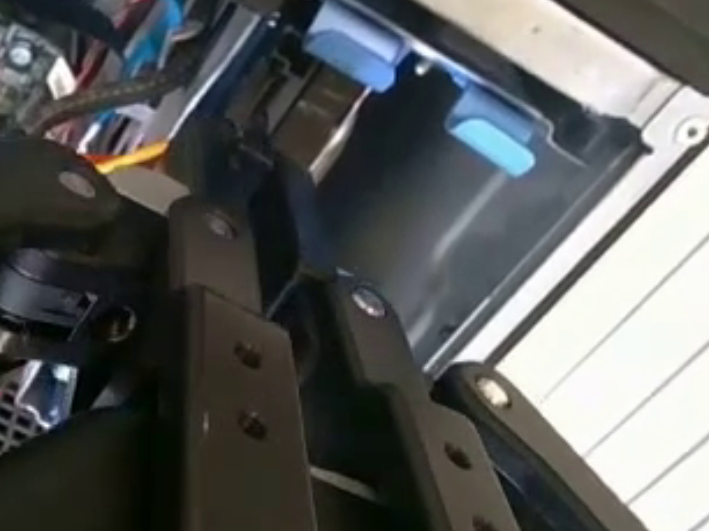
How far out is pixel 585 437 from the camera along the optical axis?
1.472 ft

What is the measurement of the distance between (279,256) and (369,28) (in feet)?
0.164

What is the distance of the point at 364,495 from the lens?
9.5cm

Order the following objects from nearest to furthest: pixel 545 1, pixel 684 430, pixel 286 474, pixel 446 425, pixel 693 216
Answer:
pixel 286 474 → pixel 446 425 → pixel 545 1 → pixel 693 216 → pixel 684 430

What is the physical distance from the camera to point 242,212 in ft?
0.406

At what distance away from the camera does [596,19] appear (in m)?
0.147

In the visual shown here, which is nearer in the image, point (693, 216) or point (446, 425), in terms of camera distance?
point (446, 425)

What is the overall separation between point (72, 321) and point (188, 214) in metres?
0.020

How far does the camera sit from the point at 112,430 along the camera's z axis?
8.4 centimetres

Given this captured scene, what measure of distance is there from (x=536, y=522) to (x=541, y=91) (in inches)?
3.35

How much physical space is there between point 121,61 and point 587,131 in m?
0.108

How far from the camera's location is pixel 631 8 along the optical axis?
0.147 meters

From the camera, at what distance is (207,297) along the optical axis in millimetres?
97

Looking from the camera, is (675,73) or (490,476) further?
(675,73)

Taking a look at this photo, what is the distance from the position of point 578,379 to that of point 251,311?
1.132ft

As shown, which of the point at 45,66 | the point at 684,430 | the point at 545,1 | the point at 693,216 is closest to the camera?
the point at 545,1

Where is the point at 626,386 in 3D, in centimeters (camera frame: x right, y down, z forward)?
(11.9, 5.3, 43.5)

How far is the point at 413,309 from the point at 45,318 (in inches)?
4.88

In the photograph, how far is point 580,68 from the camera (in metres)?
0.152

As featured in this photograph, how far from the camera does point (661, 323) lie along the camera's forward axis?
0.417 m

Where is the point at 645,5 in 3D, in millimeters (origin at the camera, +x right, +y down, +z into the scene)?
(44, -40, 147)

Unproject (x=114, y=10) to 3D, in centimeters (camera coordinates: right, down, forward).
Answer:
(-7.5, -8.0, 27.7)

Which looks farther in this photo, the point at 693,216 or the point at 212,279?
the point at 693,216
